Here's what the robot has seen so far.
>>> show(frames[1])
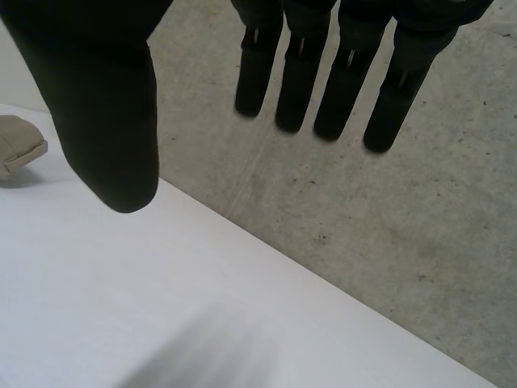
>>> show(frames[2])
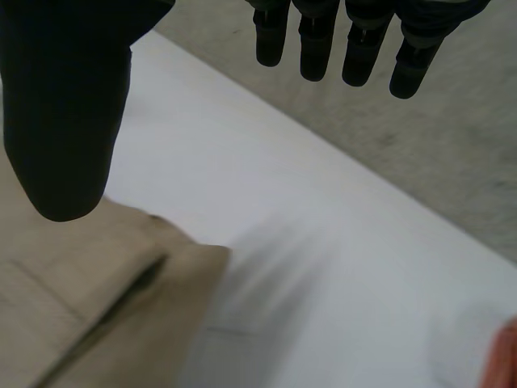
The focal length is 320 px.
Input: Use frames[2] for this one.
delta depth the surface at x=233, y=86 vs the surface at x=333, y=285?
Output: 0.339 m
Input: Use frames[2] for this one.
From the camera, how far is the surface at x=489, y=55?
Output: 0.506 m
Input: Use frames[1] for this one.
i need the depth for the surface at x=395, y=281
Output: 0.636 m
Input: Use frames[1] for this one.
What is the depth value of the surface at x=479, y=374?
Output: 0.603 m
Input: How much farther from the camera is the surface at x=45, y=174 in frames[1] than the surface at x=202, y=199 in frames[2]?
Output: 0.089 m
